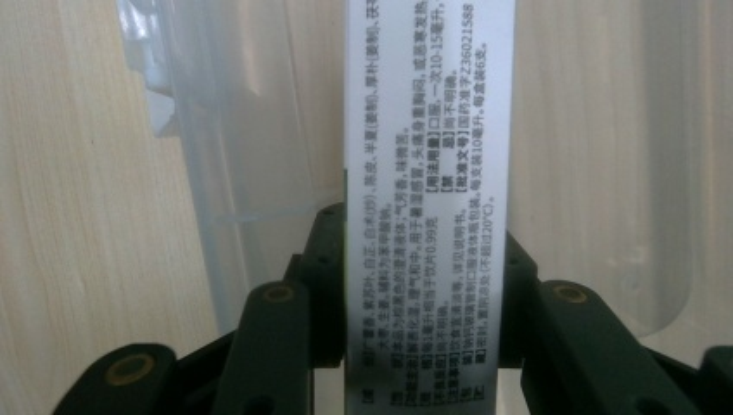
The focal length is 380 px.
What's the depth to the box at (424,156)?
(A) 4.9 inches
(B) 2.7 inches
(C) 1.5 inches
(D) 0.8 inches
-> B
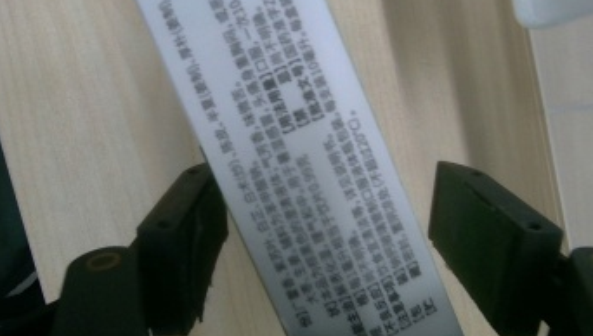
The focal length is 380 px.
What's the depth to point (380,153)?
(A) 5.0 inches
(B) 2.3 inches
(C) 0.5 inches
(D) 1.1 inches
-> B
